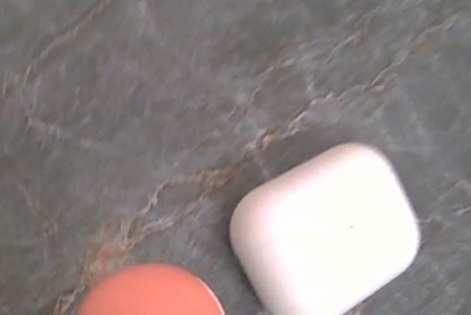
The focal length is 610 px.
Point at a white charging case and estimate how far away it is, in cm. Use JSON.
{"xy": [323, 233], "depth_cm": 17.3}
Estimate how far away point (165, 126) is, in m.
0.185
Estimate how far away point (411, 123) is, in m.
0.221
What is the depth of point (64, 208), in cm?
16.9
